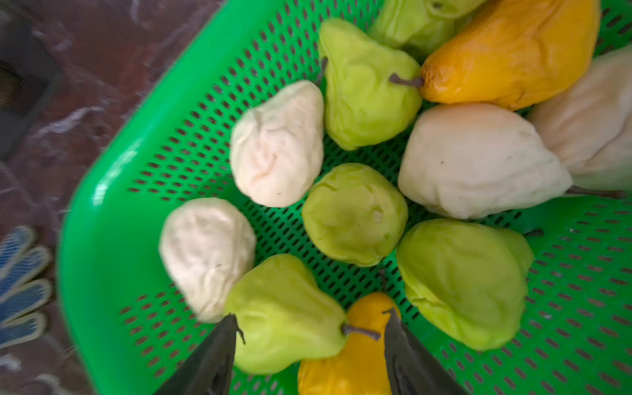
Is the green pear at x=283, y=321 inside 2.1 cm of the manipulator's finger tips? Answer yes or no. No
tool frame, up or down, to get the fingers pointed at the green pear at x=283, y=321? Down
